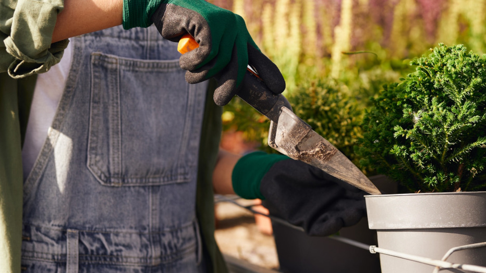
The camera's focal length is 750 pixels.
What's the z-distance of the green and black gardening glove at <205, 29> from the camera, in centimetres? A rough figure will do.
79 centimetres.
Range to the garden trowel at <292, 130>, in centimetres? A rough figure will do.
83 centimetres.
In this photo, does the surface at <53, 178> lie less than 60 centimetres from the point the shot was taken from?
No.
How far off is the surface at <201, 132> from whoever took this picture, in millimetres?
1136 millimetres.
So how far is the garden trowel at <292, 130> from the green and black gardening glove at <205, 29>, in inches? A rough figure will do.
6 inches.
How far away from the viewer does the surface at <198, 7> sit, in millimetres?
811 millimetres.
